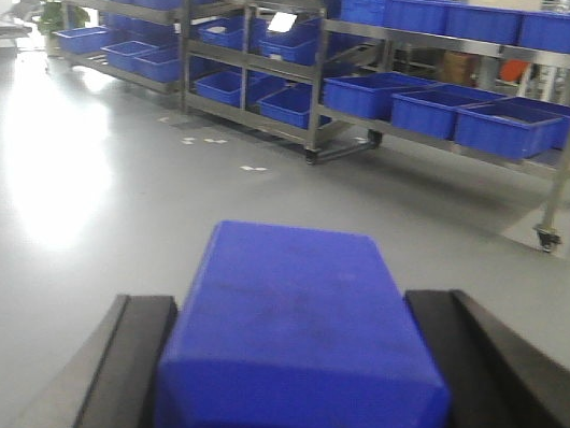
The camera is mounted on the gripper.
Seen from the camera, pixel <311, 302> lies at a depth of 9.6 cm.
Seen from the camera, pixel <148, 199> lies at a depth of 261.3 cm.
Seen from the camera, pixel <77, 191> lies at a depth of 263.4 cm.
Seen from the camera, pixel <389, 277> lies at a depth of 10.8 cm.
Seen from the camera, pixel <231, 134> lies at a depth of 364.0 cm.
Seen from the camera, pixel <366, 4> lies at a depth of 275.0 cm.
